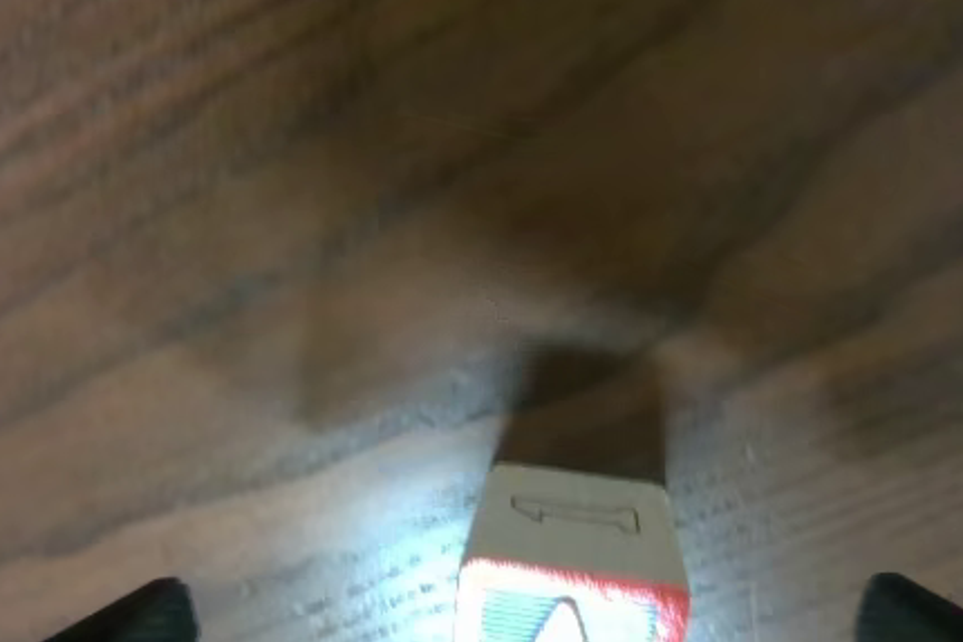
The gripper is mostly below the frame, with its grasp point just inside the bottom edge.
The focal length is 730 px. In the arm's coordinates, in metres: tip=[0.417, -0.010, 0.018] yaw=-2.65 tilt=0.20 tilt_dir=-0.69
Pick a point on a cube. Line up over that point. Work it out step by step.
Cube: at (574, 598)
Going straight down, the gripper lands at: (514, 632)
Error right in the image ≈ 0.007 m
Error up in the image ≈ 0.005 m
Image right, in the arm's axes = (cos(yaw), sin(yaw)) = (cos(-2.65), sin(-2.65)) = (-0.882, -0.472)
Image up, in the arm's axes = (-sin(yaw), cos(yaw)) = (0.472, -0.882)
Move = error right × image right + error up × image up = 0.007 × (-0.882, -0.472) + 0.005 × (0.472, -0.882) = (-0.004, -0.008) m
New position = tip + move = (0.417, -0.010) + (-0.004, -0.008) = (0.413, -0.018) m
Length of the move = √((-0.004)² + (-0.008)²) = 0.009 m
Already lined up (within 0.02 m)? 0.009 < 0.02, so yes
